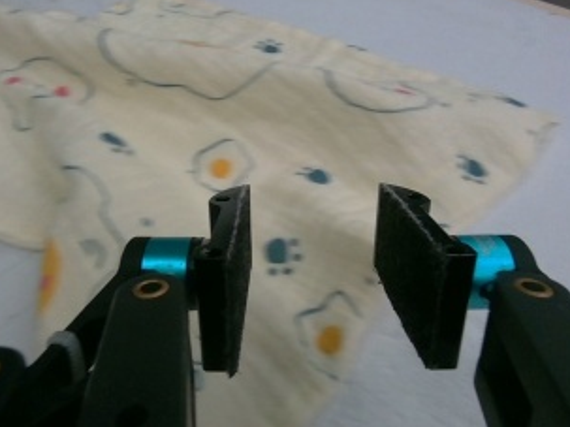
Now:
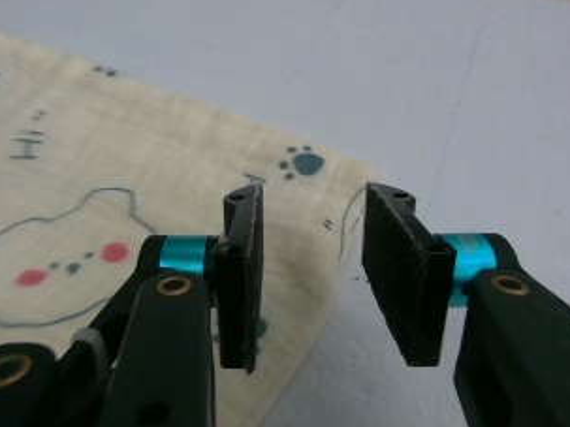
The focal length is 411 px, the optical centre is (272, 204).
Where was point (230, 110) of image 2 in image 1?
[452, 79]
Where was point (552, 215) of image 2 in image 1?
out of view
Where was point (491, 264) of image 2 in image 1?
on the gripper
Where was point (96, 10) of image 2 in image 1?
[339, 13]
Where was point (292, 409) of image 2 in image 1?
hidden
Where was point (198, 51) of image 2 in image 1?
[420, 43]
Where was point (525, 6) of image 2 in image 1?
out of view
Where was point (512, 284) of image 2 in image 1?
on the gripper
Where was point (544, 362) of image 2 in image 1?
on the gripper
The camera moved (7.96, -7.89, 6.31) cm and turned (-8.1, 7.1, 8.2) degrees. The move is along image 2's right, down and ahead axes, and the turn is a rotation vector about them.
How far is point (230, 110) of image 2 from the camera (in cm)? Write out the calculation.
In image 1: (452, 79)
Lens distortion: small
Corrected for the turn = (452, 79) rotated by (8.1, -7.1, -8.2) degrees = (379, -2)
Shift in x = 379 - 230 = 149 px
Pixels from centre = 379 - 272 = 107 px
Depth = (focal length × move right - pixels from centre × move ahead) / shift = (411 × 7.96 - 107 × 6.31) / 149 = (3271.56 - 675.17) / 149 = 2596.39 / 149 = 17.4 cm
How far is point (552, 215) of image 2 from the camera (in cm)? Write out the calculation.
In image 1: out of view, so can't triangulate
Estimated depth ≈ 14.7 cm
